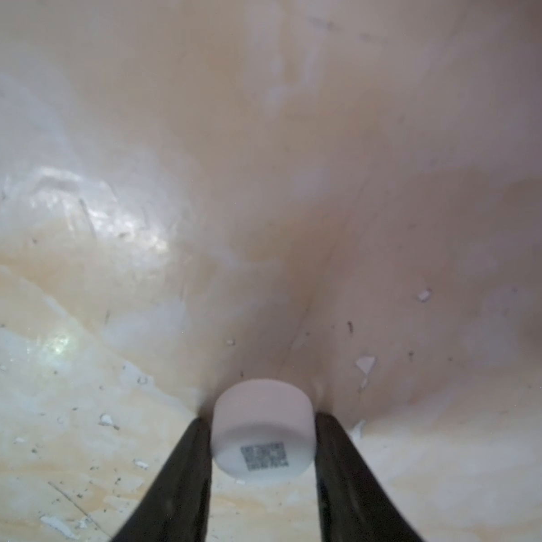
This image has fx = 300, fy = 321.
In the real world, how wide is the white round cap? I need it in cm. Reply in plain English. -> Probably around 2.8 cm.
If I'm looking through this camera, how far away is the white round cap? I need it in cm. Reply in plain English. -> About 8.0 cm from the camera.
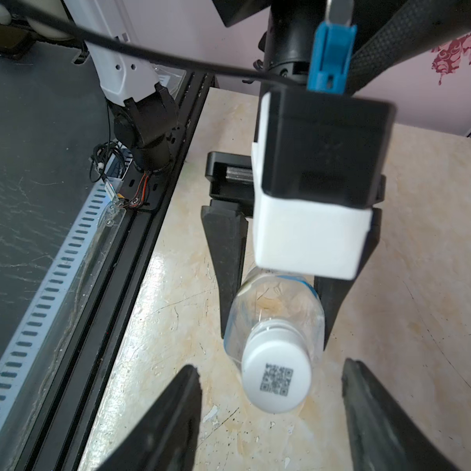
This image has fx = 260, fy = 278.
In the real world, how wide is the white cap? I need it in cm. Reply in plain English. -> Probably around 2.8 cm.
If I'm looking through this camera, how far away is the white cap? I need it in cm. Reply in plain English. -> About 10.8 cm from the camera.
